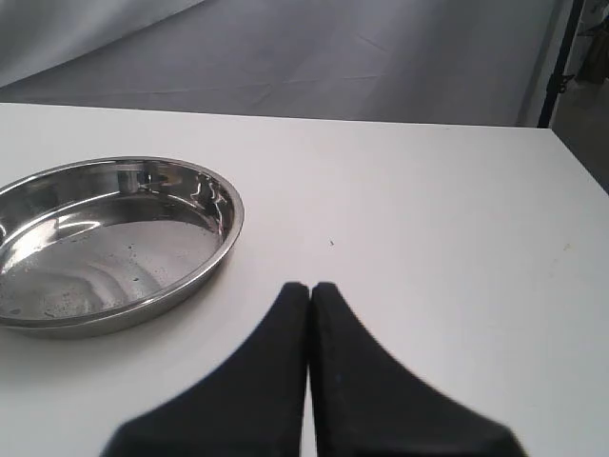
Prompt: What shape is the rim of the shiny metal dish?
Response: The rim of the metal dish is round.

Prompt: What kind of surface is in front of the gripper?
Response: A plain white tabletop

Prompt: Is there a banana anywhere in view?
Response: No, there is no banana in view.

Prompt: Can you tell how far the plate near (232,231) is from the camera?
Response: 37.9 centimeters

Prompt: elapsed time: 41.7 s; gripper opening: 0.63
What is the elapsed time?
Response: 41.7 s

